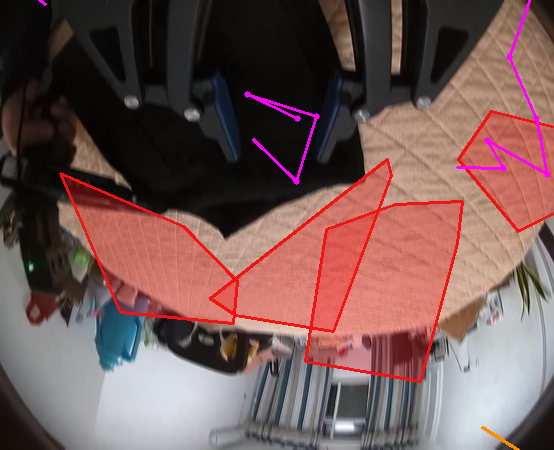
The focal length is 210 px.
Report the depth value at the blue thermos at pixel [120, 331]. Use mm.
502 mm.

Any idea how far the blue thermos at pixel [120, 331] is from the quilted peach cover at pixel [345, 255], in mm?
788 mm.

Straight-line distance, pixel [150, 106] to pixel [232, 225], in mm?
118 mm.

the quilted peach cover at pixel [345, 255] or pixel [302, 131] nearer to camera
Pixel [302, 131].

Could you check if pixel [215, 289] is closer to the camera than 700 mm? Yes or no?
Yes.

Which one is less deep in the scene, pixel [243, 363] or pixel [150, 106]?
Pixel [150, 106].

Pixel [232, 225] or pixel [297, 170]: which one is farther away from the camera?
Pixel [232, 225].

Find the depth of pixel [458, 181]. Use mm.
134 mm.

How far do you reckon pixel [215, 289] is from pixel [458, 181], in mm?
402 mm.

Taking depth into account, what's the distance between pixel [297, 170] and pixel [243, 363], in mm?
708 mm.

